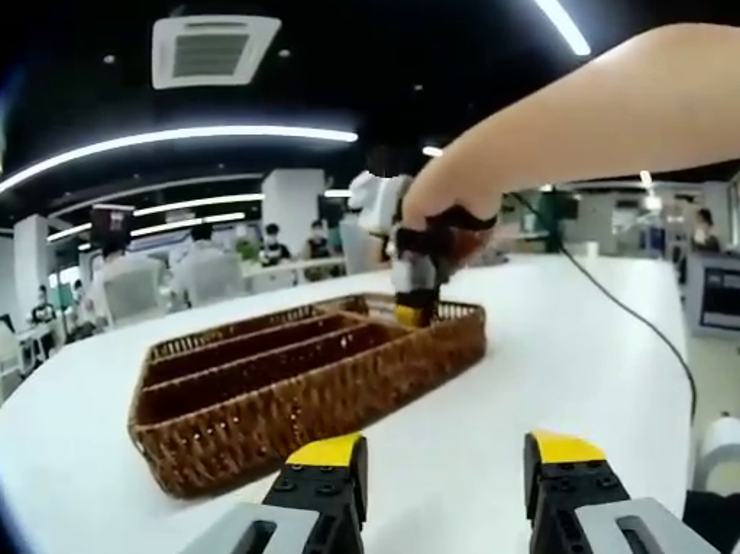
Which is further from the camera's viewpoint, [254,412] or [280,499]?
[254,412]

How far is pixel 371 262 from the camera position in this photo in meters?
1.670

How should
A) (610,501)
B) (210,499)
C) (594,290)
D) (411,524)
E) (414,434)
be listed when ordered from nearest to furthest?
(610,501) < (411,524) < (210,499) < (414,434) < (594,290)

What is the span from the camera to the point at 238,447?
15.6 cm

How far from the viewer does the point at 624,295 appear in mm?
462

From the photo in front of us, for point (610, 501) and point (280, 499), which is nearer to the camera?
point (610, 501)

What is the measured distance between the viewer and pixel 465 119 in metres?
3.436

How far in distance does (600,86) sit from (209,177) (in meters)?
4.717

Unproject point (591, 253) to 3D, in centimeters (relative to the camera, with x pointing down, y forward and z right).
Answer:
(-14.8, 127.3, 111.7)

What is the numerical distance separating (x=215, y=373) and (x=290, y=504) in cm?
19.2

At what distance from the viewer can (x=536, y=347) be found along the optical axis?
0.982ft

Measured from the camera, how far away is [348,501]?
7.0 centimetres

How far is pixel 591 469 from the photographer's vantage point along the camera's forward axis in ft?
0.198

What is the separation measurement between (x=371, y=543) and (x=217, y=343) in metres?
0.267

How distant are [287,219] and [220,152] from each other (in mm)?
1452

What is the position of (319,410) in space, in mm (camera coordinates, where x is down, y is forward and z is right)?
(88, 191, -37)

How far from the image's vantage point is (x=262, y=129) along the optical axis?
2967 mm

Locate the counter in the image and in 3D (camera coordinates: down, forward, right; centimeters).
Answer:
[572,356], at (7.9, 25.6, 20.5)
